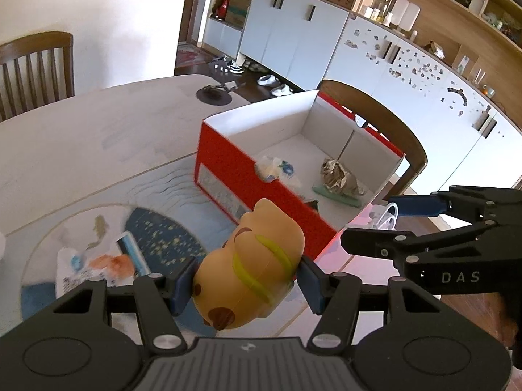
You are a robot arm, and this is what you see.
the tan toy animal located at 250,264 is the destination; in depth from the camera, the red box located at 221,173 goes closer
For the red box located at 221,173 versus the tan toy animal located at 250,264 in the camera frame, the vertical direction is up.
